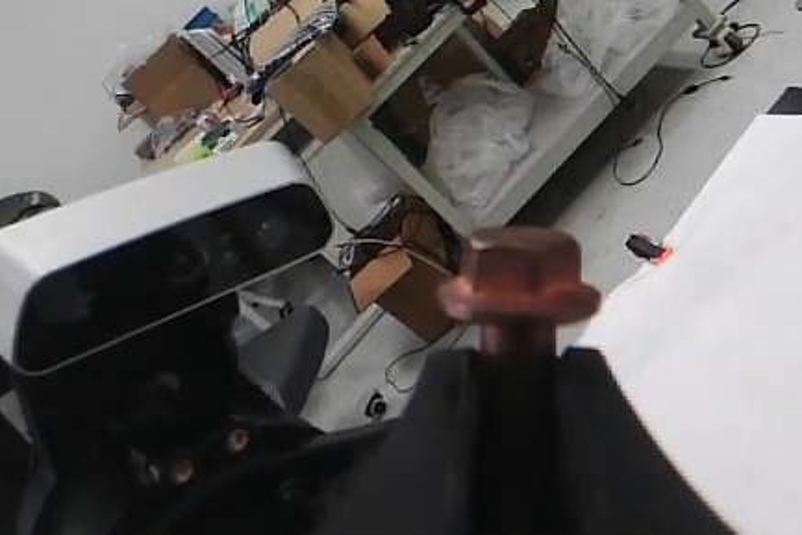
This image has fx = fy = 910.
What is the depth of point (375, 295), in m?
2.608
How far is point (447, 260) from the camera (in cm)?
274.9
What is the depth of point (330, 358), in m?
3.260
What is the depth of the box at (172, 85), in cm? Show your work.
Physical span: about 23.1 cm
Endpoints: (149, 58), (193, 108)
Apparent span = sqrt((193 - 149)^2 + (108 - 58)^2) = 67 px
Depth = focal length * physical span / apparent span = 910 * 23.1 / 67 = 313.7 cm
